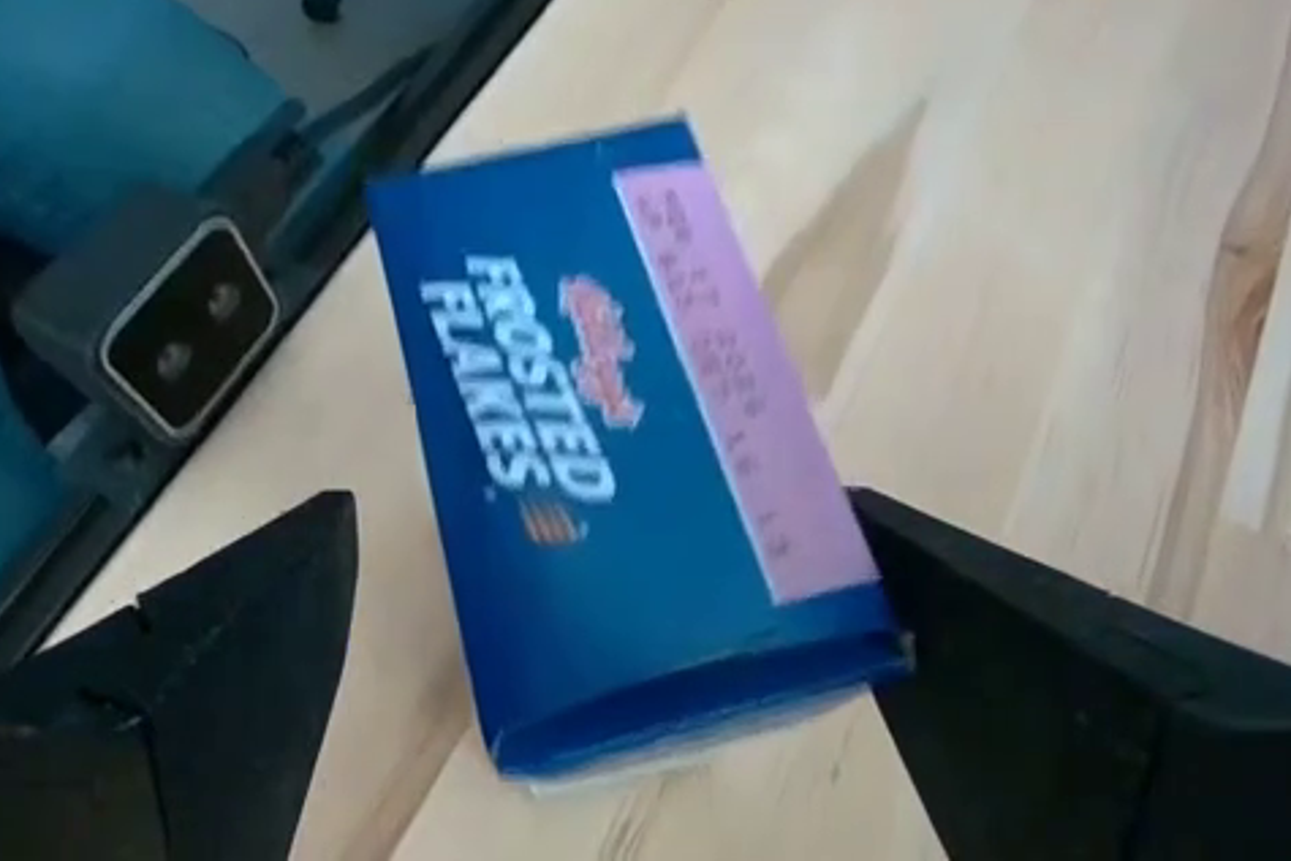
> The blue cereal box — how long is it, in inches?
Approximately 2.8 inches
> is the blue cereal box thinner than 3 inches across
Yes
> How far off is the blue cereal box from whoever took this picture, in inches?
Approximately 3.6 inches
